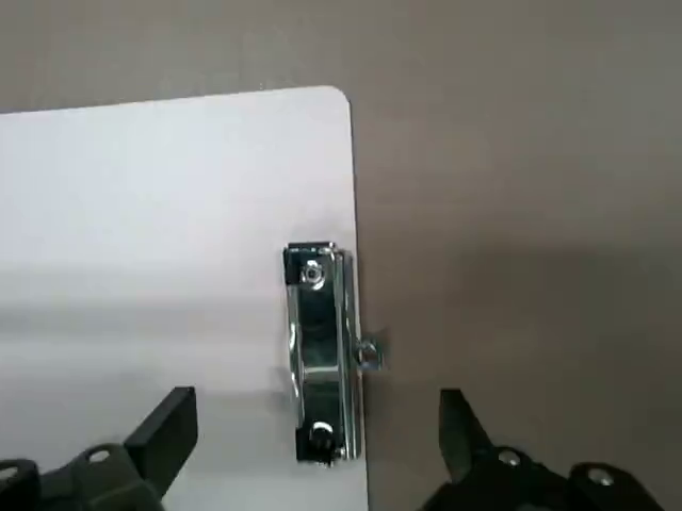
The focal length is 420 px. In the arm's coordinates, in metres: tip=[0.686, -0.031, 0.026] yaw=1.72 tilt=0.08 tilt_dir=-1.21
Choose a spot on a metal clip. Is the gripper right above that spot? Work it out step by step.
Metal clip: pixel (327, 356)
Spot straight below the gripper: (326, 379)
Gap right in the picture ≈ 0.001 m
Gap up in the picture ≈ 0.010 m
Picture right, in the arm's axes = (cos(yaw), sin(yaw)) = (cos(1.72), sin(1.72)) = (-0.149, 0.989)
Picture up, in the arm's axes = (-sin(yaw), cos(yaw)) = (-0.989, -0.149)
Move = gap right × picture right + gap up × picture up = 0.001 × (-0.149, 0.989) + 0.010 × (-0.989, -0.149) = (-0.010, -0.001) m
New position = tip + move = (0.686, -0.031) + (-0.010, -0.001) = (0.676, -0.032) m
Length of the move = √((-0.010)² + (-0.001)²) = 0.010 m
Lined up (within 0.02 m)? 0.010 < 0.02, so yes
